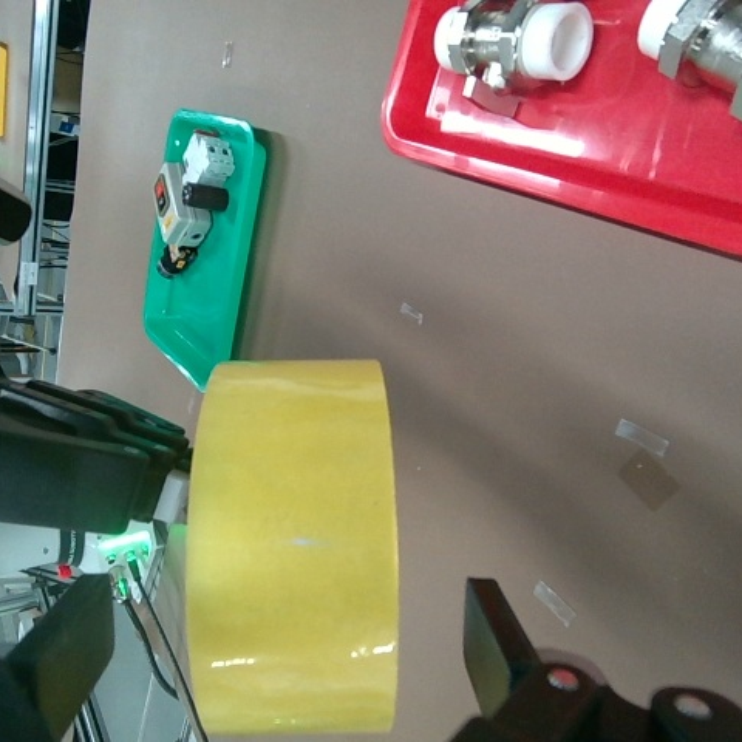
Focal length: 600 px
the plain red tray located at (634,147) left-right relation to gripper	right
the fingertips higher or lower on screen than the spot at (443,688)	higher
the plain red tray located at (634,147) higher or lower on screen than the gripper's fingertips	higher
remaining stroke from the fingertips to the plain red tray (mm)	206
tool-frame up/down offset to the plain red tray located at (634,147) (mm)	up 170
